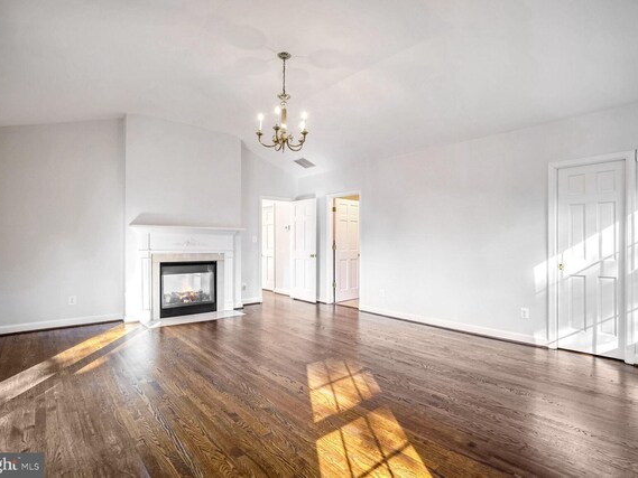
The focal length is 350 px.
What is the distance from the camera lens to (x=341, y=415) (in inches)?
101

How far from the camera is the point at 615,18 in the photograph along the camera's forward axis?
2721mm

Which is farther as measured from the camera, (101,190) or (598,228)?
(101,190)

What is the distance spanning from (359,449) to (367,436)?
0.53 feet

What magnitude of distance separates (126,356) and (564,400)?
4210 millimetres

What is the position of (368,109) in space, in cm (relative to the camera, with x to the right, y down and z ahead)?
(67, -176, 479)

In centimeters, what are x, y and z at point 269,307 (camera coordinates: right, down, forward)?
(-93, 130, 674)

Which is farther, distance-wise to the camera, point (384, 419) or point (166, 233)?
point (166, 233)

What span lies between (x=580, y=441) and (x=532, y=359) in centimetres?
169

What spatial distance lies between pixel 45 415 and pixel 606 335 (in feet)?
17.3

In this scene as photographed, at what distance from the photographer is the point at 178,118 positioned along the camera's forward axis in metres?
5.72

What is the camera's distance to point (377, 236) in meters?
6.17

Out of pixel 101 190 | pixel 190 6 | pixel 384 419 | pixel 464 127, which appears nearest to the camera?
pixel 384 419

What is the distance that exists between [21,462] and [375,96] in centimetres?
460

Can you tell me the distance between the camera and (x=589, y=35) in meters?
2.91

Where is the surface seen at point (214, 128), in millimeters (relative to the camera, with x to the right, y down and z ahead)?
(-1793, -1911, 6131)

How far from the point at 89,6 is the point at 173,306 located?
4099mm

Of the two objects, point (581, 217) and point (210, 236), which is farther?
point (210, 236)

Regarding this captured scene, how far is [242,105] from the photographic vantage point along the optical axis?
5.15 metres

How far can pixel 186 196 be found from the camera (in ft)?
19.6

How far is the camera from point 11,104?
4154 mm

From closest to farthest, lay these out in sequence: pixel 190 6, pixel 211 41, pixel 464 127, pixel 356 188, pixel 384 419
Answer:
pixel 384 419 < pixel 190 6 < pixel 211 41 < pixel 464 127 < pixel 356 188

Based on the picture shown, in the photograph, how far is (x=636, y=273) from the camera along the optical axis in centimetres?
358
